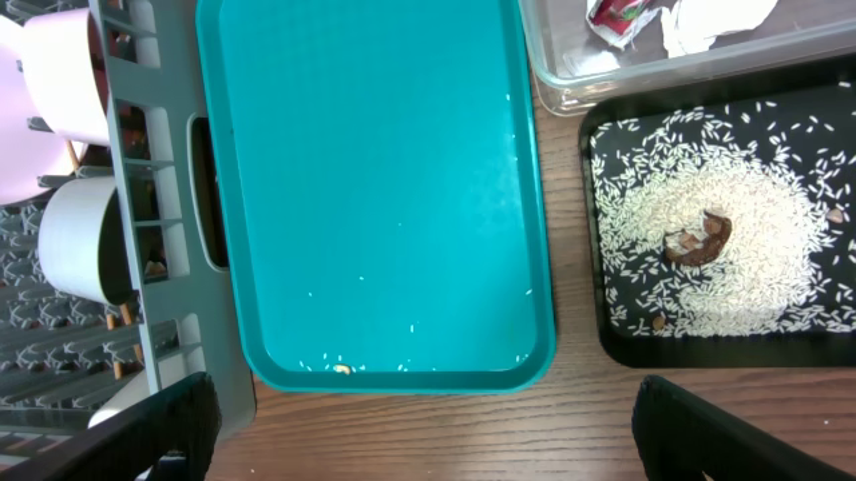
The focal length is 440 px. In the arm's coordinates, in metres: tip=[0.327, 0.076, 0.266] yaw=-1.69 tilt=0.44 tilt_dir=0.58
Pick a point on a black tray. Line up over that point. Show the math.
Black tray: at (816, 348)
Spot straight below the gripper: (521, 252)
Gap right in the picture ~ 0.199 m
Gap up in the picture ~ -0.056 m
Picture right, in the arm's axes = (cos(yaw), sin(yaw)) = (cos(-1.69), sin(-1.69)) = (-0.119, -0.993)
Picture up, in the arm's axes = (-sin(yaw), cos(yaw)) = (0.993, -0.119)
Move = gap right * picture right + gap up * picture up = 0.199 * (-0.119, -0.993) + (-0.056) * (0.993, -0.119) = (-0.079, -0.191) m
New position = tip + move = (0.327, 0.076) + (-0.079, -0.191) = (0.248, -0.115) m
Distance to move = sqrt((-0.079)**2 + (-0.191)**2) = 0.207 m
Lined up before the move (within 0.02 m)? 0.207 >= 0.02, so no
